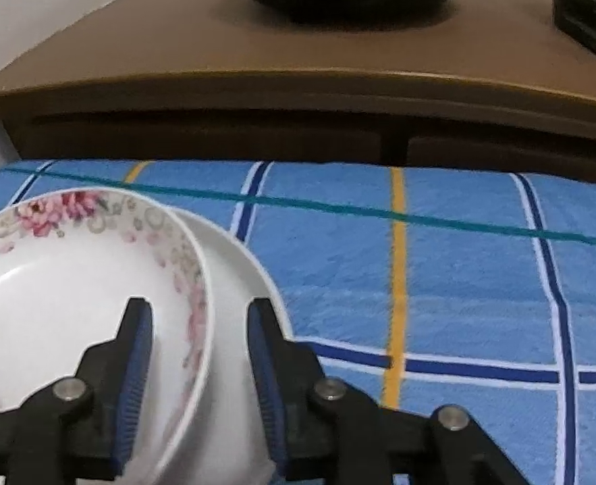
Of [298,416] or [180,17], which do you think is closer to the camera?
[298,416]

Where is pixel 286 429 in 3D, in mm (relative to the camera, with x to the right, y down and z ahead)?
(-1, 36, 75)

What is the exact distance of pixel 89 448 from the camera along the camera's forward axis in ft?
0.20

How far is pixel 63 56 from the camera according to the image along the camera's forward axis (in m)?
0.31

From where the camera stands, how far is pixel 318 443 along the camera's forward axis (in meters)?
0.07

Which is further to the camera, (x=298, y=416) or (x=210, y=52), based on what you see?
(x=210, y=52)

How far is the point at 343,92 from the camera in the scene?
0.24 meters

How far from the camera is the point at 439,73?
22.5cm

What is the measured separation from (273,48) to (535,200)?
19.7 cm

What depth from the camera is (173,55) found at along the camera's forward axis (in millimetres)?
272

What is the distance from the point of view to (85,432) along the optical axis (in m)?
0.07

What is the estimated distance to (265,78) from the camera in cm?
24.2

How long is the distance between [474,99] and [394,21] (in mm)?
112

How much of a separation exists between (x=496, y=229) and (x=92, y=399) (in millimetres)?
196

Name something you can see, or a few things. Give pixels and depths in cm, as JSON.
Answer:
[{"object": "brown cabinet", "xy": [206, 69], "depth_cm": 24.6}, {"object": "blue checked cloth", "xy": [476, 286], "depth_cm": 17.7}, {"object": "plain white plate", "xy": [240, 286], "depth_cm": 18.1}, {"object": "white floral plate", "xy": [65, 272], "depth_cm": 17.2}]

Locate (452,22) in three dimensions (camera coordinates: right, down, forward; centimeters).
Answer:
(13.9, -17.2, 29.2)

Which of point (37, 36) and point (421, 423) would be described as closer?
point (421, 423)

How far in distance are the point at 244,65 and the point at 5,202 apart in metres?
0.19
